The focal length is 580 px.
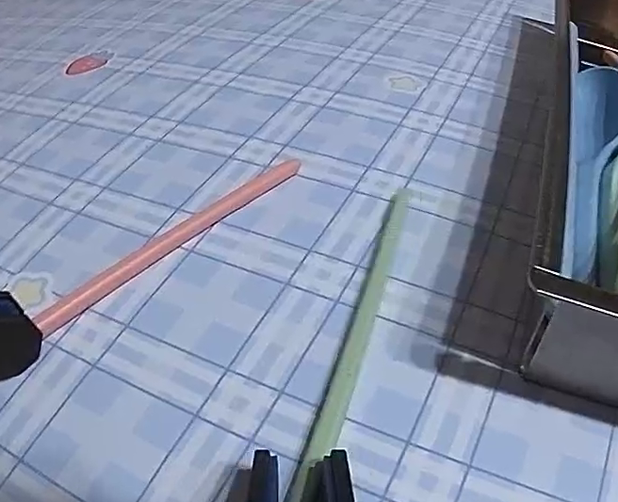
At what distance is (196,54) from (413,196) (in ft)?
0.532

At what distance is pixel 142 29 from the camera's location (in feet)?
1.099

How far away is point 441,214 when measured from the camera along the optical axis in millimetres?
199

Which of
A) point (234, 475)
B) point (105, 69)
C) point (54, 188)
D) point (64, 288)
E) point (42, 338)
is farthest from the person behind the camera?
point (105, 69)

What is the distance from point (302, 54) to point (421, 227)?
14.5 centimetres

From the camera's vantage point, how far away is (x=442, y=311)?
0.167 m

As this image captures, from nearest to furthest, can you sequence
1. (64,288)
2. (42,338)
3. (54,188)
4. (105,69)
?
(42,338) → (64,288) → (54,188) → (105,69)

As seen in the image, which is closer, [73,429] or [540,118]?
[73,429]

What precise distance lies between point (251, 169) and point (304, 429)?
11.2 cm

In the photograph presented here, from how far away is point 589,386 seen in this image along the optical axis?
139mm

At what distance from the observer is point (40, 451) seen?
0.134 m

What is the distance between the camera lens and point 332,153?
0.226 meters

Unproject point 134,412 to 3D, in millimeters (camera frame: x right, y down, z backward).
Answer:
(-46, 42, -143)

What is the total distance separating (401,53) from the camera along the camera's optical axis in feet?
0.968

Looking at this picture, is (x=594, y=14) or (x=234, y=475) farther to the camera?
(x=594, y=14)

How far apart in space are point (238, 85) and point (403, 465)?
0.198 m

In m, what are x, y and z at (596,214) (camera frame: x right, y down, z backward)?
(0.092, -0.014, -0.170)

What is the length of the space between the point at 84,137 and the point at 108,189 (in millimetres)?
47

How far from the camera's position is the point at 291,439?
13.7 cm

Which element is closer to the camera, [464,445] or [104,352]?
[464,445]

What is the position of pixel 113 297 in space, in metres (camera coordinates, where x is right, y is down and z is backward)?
(-0.061, 0.014, -0.173)

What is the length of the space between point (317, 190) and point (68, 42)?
0.227 metres

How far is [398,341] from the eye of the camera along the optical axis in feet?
0.522
